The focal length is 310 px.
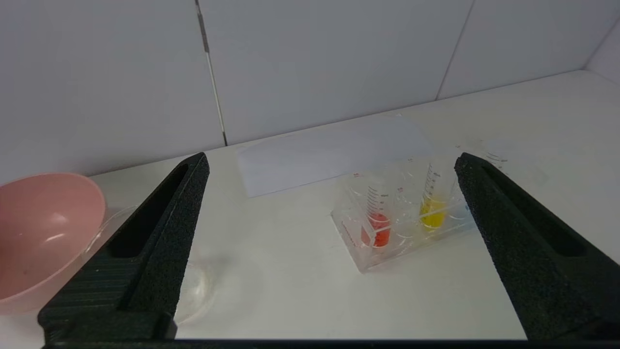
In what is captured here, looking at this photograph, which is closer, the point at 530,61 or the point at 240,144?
the point at 240,144

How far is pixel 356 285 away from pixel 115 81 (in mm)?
367

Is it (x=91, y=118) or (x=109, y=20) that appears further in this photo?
(x=91, y=118)

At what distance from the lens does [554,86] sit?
0.638 metres

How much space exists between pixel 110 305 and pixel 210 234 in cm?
33.9

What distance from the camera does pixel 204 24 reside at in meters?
0.361

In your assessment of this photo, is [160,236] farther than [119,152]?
No

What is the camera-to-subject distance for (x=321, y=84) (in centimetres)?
47.9

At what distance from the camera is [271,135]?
517 mm

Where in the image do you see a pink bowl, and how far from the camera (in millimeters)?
(43, 233), 360 millimeters

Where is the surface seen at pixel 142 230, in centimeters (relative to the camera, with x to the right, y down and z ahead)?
(-4.3, 1.5, 8.2)

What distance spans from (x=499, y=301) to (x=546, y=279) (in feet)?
1.081

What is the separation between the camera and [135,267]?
7.0 cm

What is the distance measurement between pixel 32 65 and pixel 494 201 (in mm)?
433

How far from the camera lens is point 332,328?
0.317 meters

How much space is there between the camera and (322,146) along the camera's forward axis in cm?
49.4

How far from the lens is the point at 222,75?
1.351ft

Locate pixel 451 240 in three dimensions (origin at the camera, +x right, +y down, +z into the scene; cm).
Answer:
(18.1, 8.5, 39.0)
